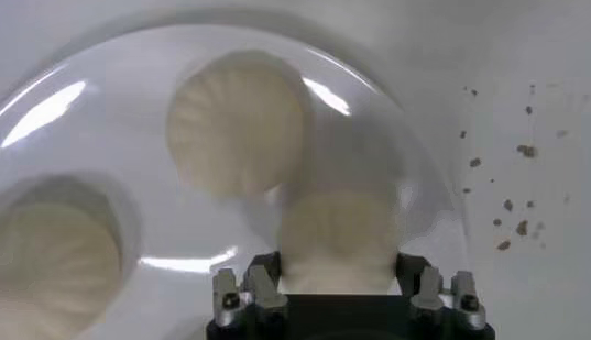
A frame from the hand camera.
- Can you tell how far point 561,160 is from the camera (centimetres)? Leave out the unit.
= 25.3
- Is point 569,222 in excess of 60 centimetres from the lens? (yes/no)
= No
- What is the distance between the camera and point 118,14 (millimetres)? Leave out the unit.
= 241
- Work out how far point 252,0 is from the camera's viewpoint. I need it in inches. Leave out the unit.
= 9.6
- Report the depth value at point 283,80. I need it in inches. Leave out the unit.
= 8.8
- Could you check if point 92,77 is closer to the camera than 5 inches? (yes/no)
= No
